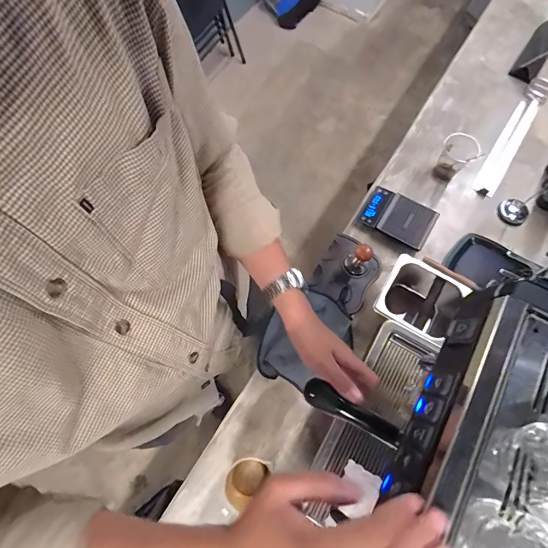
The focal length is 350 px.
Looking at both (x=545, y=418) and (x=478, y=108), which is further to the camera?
(x=478, y=108)

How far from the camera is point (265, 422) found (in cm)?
76.8

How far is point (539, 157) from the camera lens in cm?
102.7

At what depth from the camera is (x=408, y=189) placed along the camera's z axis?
0.97 m

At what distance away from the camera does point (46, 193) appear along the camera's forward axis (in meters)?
0.21

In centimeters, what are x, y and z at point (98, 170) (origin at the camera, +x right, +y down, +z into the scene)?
(-11.9, -7.0, 23.5)

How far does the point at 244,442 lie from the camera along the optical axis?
749 millimetres

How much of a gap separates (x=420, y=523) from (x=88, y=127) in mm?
366

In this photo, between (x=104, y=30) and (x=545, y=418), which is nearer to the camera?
(x=104, y=30)

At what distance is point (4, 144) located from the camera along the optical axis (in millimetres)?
188

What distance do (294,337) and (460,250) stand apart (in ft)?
2.10

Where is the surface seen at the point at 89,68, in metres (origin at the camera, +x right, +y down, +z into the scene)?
(-0.114, -0.127, 0.215)

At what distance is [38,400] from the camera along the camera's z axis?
253 mm

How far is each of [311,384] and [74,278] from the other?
1.082 ft

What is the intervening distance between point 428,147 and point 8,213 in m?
1.11

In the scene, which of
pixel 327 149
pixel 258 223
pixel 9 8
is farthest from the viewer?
pixel 327 149

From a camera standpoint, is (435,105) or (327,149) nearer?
(435,105)

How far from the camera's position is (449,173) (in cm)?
101.0

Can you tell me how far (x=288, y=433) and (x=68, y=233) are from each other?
66.7 centimetres

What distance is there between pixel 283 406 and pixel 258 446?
9.8 cm

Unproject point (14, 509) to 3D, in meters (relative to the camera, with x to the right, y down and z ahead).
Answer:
(-0.251, 0.227, 0.336)

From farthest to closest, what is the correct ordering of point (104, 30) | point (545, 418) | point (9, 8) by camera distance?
point (545, 418) > point (104, 30) > point (9, 8)

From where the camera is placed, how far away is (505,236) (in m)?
0.94
